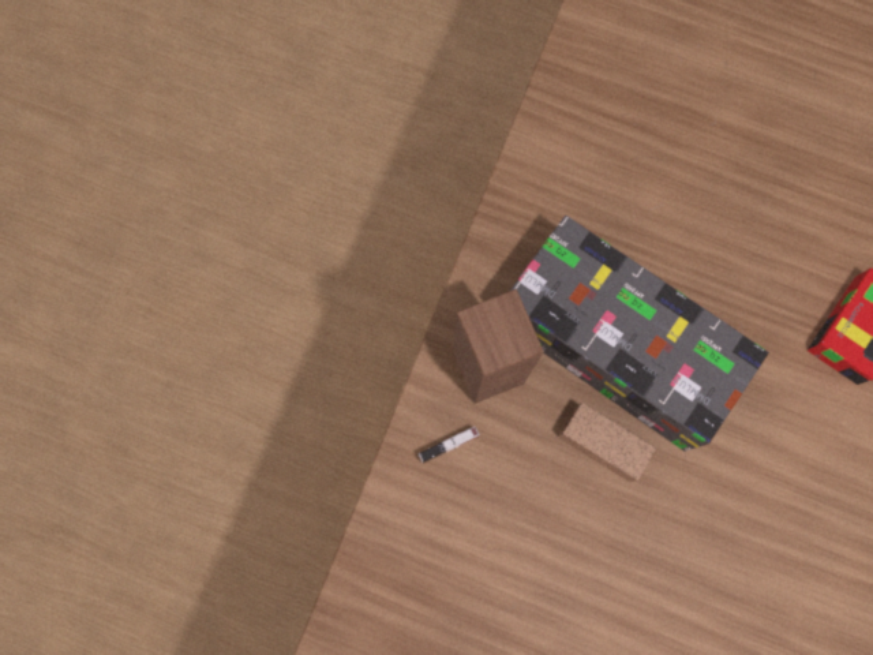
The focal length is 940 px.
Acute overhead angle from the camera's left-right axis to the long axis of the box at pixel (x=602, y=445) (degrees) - 32 degrees
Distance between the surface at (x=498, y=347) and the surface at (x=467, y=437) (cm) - 13.7 centimeters
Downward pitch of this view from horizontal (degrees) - 78 degrees
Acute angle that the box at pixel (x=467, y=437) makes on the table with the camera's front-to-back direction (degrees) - 64 degrees
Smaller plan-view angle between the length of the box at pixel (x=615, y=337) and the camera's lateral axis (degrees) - 36 degrees
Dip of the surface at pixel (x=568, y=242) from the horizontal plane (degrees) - 0 degrees
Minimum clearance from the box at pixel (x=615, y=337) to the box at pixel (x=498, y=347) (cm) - 0.6 centimeters
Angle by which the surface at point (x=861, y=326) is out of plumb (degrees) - 90 degrees
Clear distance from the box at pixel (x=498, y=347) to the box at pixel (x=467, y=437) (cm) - 2.0 centimeters
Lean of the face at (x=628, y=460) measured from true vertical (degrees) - 90 degrees
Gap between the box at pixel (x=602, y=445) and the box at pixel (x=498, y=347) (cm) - 4.6 centimeters
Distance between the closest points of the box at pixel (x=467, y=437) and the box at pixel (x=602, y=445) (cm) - 6.5 centimeters
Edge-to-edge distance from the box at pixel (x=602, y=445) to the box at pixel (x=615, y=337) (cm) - 1.7 centimeters
